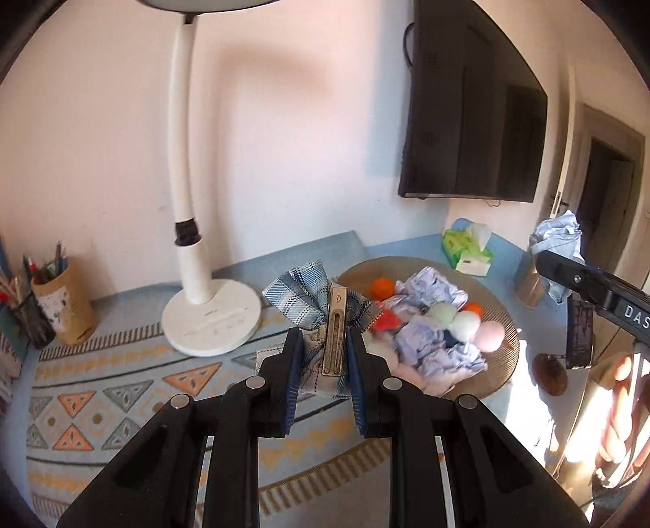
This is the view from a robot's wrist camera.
Is the camera more than 27 cm away from the plaid hair clip located at (325, 317)? (Y/N)
N
Would you say the brown bowl located at (508, 323) sits under 20 cm away from the camera? (Y/N)
N
By how much does the camera's distance to the surface at (219, 198) exceed its distance to the surface at (332, 339)?
25.2 cm
Estimate the distance from the camera to the surface at (332, 96).
36.3 cm
